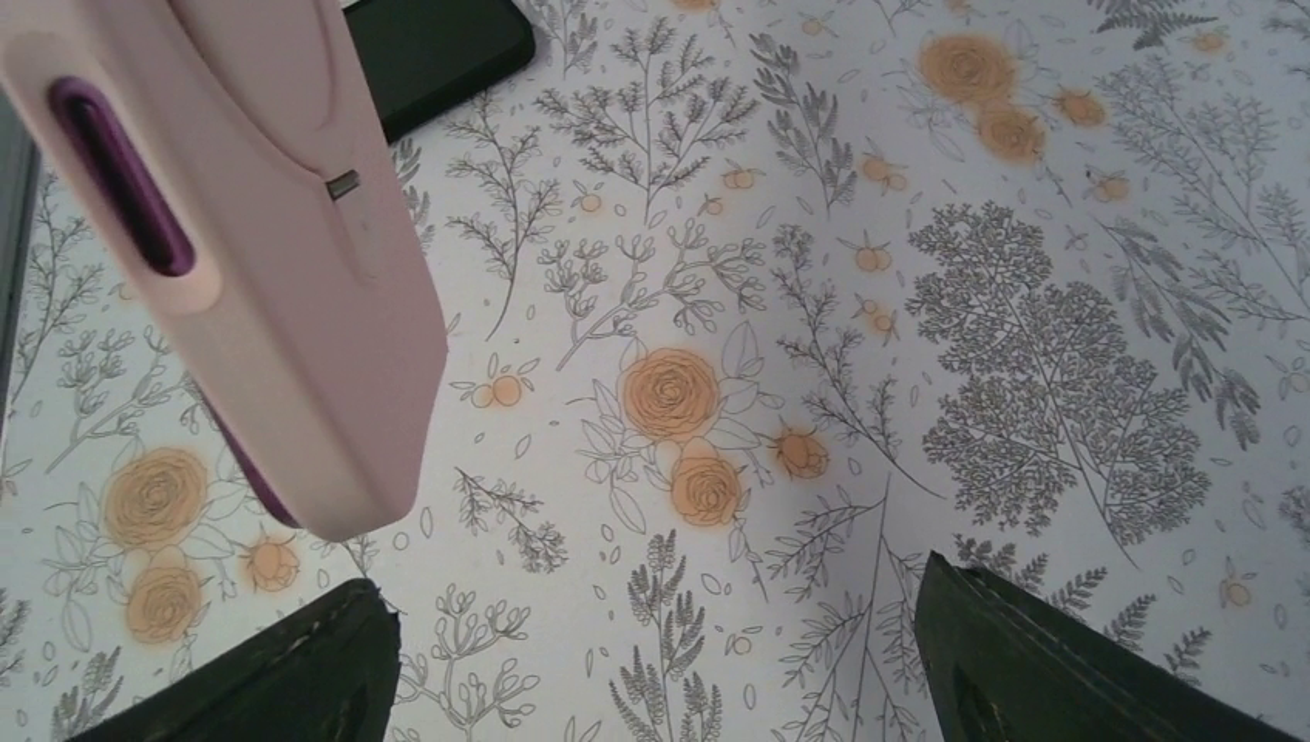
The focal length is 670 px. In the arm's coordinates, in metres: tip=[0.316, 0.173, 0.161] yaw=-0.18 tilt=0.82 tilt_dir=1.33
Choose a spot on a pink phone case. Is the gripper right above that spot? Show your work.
Pink phone case: at (193, 101)
Going straight down, the gripper lands at: (651, 629)
Offset right in the image ≈ -0.052 m
Offset up in the image ≈ 0.049 m
Image right, in the arm's axes = (cos(yaw), sin(yaw)) = (cos(-0.18), sin(-0.18)) = (0.984, -0.179)
Image up, in the arm's axes = (-sin(yaw), cos(yaw)) = (0.179, 0.984)
Move = offset right × image right + offset up × image up = -0.052 × (0.984, -0.179) + 0.049 × (0.179, 0.984) = (-0.042, 0.058) m
Target = tip + move = (0.316, 0.173) + (-0.042, 0.058) = (0.274, 0.231) m
Length of the move = √((-0.042)² + 0.058²) = 0.072 m
Lined up (within 0.02 m)? 0.072 ≥ 0.02, so no
